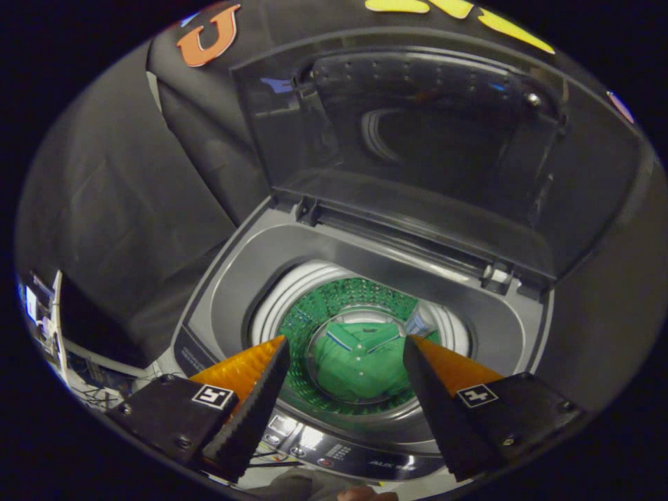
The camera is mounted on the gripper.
Question: Depth-wise, the top-loading washing machine at (232,279) or point (445,98): which comes first? Reply in plain English.
Answer: Point (445,98) sits closer.

Question: Guess how far point (487,221) is from the lens. Reply in plain English.
Answer: About 18.1 centimetres.

Question: Give the 3D distance separating the top-loading washing machine at (232,279) and point (248,361). Reply in plain English.
Answer: Straight line: 17.5 centimetres.

Question: Is the camera closer to point (533,320) than to point (433,389)?
Answer: No.

Question: From where the camera sits, does point (248,361) lie nearer than point (216,324)?
Answer: Yes.

